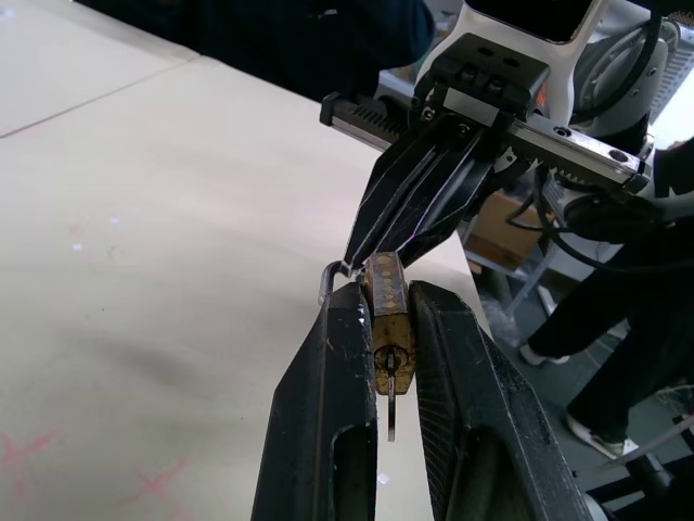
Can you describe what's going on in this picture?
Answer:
A black gripper in the foreground is holding a small brass padlock with a key in it above a pale tabletop. Another robot arm with dark fingers reaches in close to the lock's shackle. People in dark clothing are partly visible around the table, with a cardboard box and cables in the background.
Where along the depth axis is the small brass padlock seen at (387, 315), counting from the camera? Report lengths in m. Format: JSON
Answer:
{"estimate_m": 0.088}
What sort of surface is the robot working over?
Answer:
A pale, off-white tabletop
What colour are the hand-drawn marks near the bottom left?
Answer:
The marks are a faded pinkish red.
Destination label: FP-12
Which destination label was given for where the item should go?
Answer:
The destination label given is FP-12.
